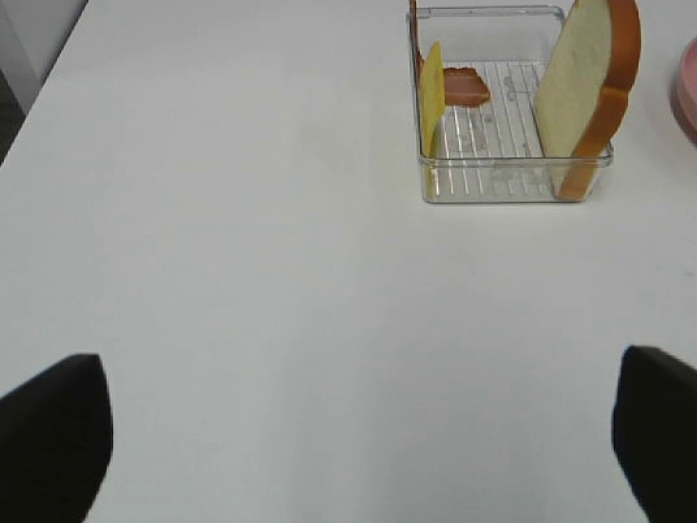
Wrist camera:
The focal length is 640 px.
- Under 20 centimetres from the camera, the surface at (302, 466)? Answer yes or no.
- No
- camera to the surface at (522, 478) distance pls
Report lengths in cm.
- 35.2 centimetres
- Please report the distance between the lens and the surface at (267, 502). Report lengths in cm.
- 34.7 centimetres
- Which is nearer to the camera, would you say: the surface at (64, 462) or the surface at (258, 302)?
- The surface at (64, 462)
- So how far away from us is the surface at (91, 167) in this picture in cm?
- 50.1 centimetres
- How far is the surface at (141, 236) from where the picture was taken in cm?
- 45.8 centimetres
